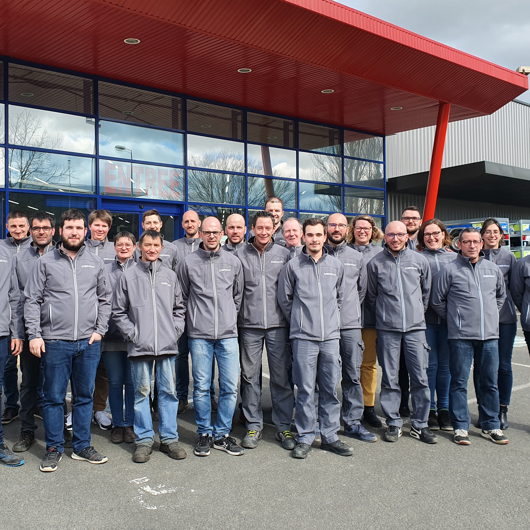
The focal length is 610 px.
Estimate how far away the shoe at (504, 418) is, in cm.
507.0
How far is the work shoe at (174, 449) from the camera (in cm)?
459.2
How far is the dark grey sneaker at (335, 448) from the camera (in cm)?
459.5
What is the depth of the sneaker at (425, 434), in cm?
482.1
